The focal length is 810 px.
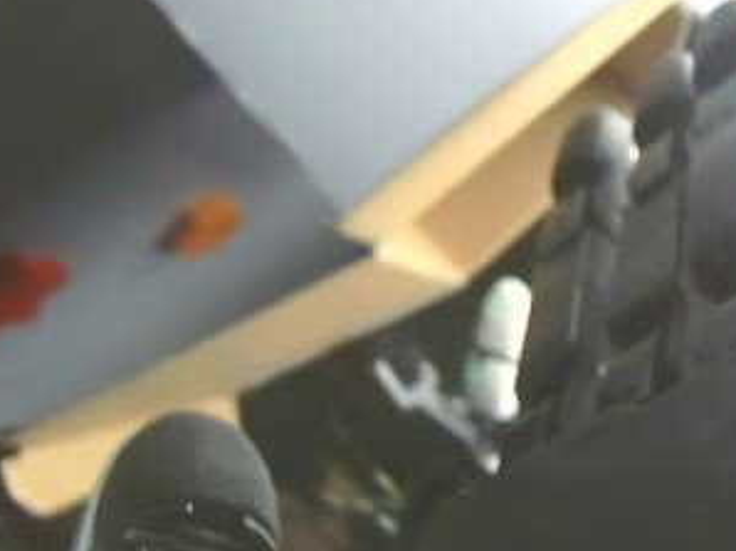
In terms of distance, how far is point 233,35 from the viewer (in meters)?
0.28

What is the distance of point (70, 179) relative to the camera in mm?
466

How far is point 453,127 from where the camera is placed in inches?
9.94

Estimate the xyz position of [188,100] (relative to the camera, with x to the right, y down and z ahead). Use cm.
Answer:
(-9.1, -9.3, 47.0)

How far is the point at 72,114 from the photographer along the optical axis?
0.42 metres

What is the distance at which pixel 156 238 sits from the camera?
0.59 meters

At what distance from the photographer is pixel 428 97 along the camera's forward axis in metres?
0.26

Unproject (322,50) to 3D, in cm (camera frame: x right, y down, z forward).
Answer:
(-1.4, -7.1, 26.7)

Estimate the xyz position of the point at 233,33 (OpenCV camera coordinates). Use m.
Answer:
(-0.041, -0.077, 0.276)

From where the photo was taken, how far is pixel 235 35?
27.6 cm

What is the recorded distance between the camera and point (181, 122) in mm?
484

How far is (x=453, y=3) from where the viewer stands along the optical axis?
257 millimetres
